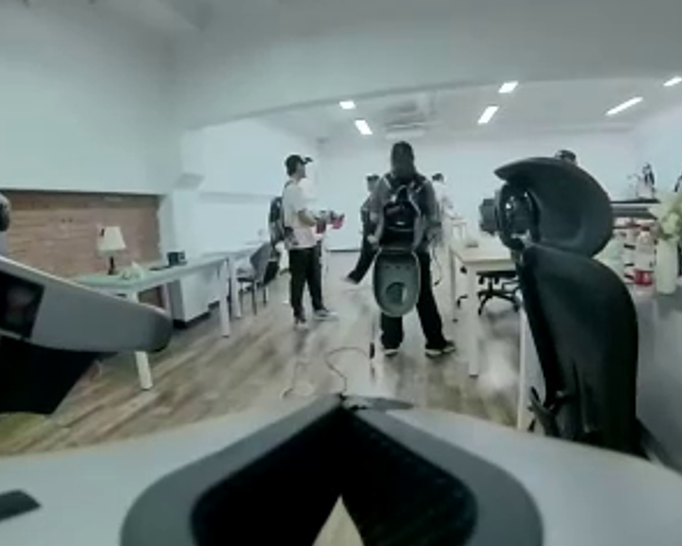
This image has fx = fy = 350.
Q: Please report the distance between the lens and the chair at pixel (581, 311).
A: 46.2 cm
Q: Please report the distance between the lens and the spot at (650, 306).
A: 81.1 cm
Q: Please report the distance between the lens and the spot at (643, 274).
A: 90.9 cm
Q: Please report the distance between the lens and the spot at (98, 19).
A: 206.4 cm
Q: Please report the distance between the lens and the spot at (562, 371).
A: 70.9 cm
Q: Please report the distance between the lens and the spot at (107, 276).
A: 230.2 cm
